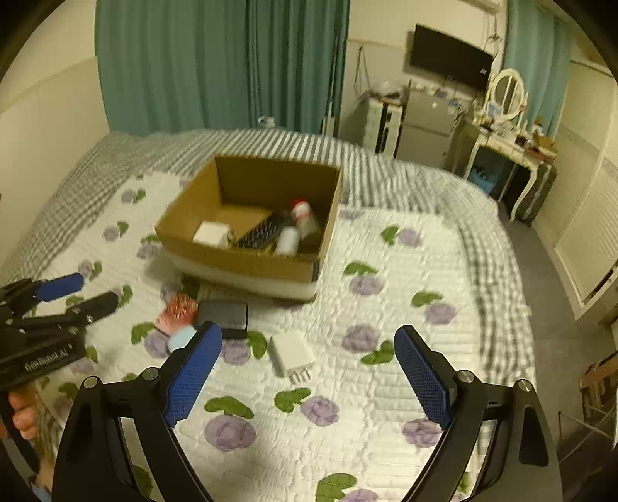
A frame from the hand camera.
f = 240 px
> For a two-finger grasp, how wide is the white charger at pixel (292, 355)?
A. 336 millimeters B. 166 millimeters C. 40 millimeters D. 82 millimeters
C. 40 millimeters
